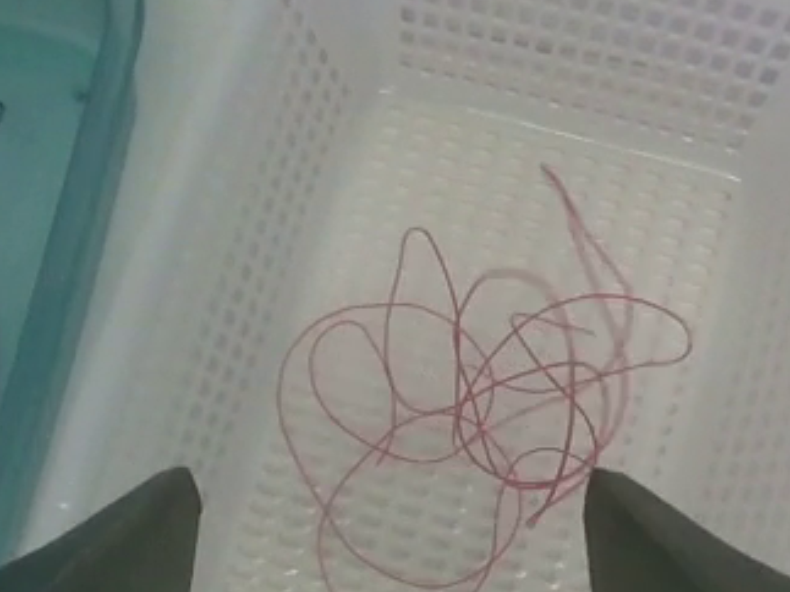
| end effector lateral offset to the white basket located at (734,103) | Right by 6 inches. |
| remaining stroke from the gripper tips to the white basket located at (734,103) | 11 inches. |
